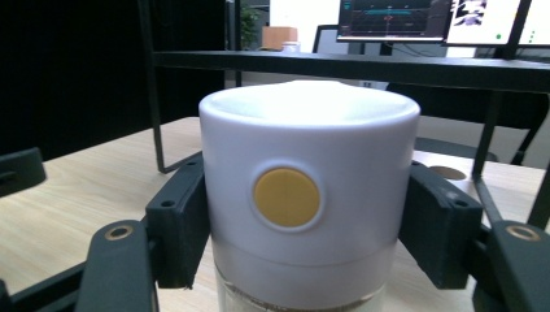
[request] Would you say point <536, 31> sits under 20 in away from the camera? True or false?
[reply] False.
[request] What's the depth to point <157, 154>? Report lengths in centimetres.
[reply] It's 44.6 cm away.
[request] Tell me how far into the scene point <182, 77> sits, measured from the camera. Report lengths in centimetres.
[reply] Looks like 155.1 cm.
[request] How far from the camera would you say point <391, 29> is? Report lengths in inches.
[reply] Somewhere near 63.8 in.
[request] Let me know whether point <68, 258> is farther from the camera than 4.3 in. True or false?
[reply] True.
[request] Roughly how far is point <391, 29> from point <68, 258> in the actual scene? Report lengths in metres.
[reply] Roughly 1.809 m in a straight line.
